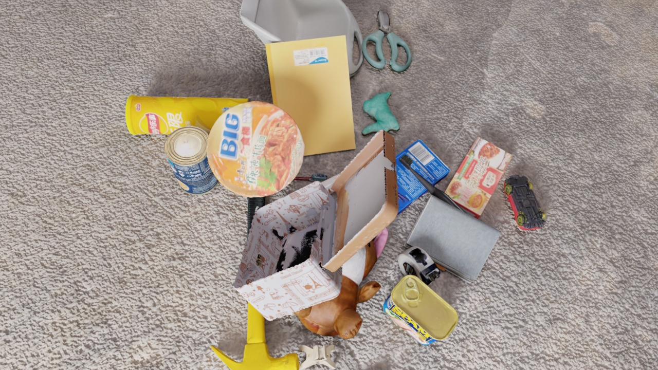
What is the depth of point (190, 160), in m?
0.757
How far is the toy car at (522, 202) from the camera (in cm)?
85.4
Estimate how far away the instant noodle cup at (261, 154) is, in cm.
78.3
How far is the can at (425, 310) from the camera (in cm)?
72.6
